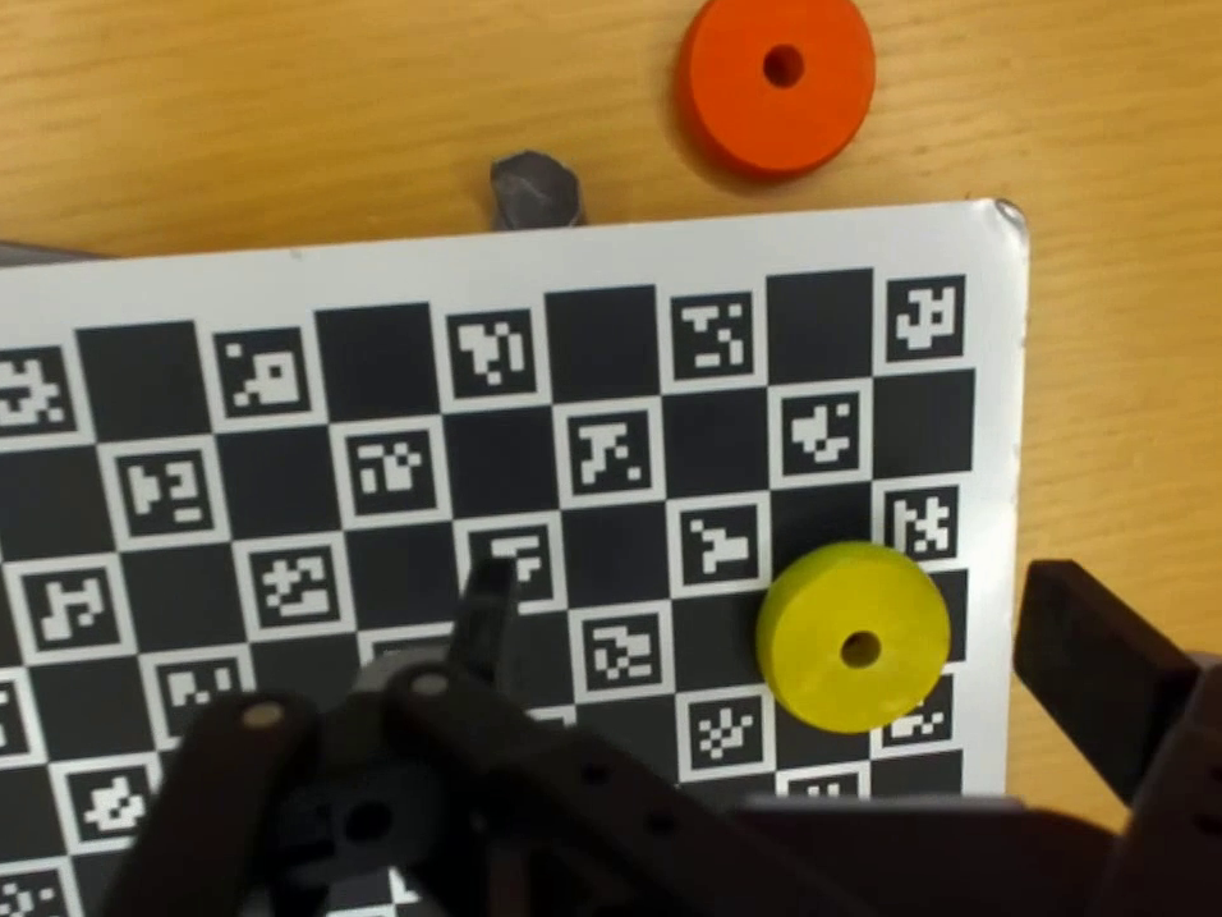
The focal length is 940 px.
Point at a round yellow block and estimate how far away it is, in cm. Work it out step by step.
Position in the image: (855, 618)
Edges: (765, 680), (938, 593)
Apparent span = √((938 - 765)² + (680 - 593)²) = 194 px
Real span ≈ 3.6 cm
Depth = focal length × real span / apparent span = 940 × 3.6 / 194 = 17.4 cm
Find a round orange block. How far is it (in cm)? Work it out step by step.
Position in the image: (776, 64)
Edges: (676, 87), (873, 87)
Apparent span = 873 - 676 = 197 px
Real span ≈ 3.7 cm
Depth = focal length × real span / apparent span = 940 × 3.7 / 197 = 17.7 cm
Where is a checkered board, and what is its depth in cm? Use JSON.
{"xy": [157, 473], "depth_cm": 16.6}
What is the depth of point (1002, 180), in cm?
19.0
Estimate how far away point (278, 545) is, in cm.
17.1
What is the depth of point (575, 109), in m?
0.180
